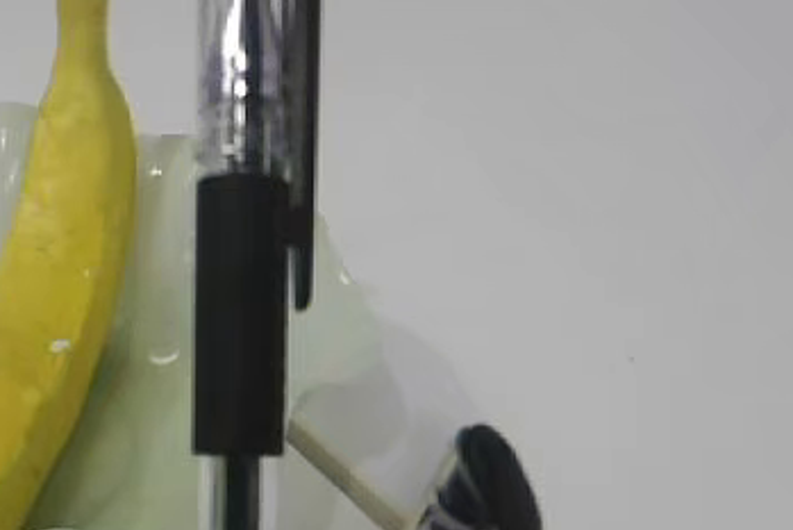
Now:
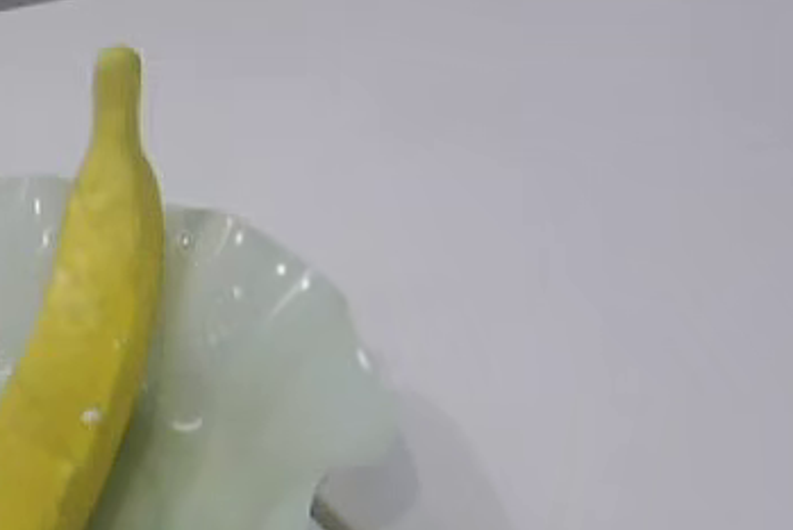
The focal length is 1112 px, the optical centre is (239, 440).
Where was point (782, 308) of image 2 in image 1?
[779, 234]
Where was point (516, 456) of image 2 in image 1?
[506, 384]
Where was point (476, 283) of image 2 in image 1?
[462, 216]
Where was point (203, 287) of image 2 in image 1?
[176, 215]
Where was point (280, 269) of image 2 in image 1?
hidden
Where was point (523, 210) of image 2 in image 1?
[511, 144]
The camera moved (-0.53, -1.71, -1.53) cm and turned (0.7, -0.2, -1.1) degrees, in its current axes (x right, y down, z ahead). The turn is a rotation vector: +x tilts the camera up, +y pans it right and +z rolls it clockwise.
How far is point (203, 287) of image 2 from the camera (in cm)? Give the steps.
In image 1: (176, 215)
Lens distortion: small
Without the rotation = (176, 215) rotated by (-0.7, 0.2, 1.1) degrees = (184, 228)
Parallax in y = 228 - 287 = -59 px
Pixels from centre = 228 - 440 = -212 px
Depth = (focal length * move down - pixels from centre * move ahead) / parallax = (1112 * (-1.71) - (-212) * (-1.53)) / (-59) = (-1901.52 - 324.36) / (-59) = -2225.88 / (-59) = 37.7 cm
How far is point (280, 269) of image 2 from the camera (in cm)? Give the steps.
In image 1: hidden, so can't triangulate
Estimated depth ~ 37.1 cm
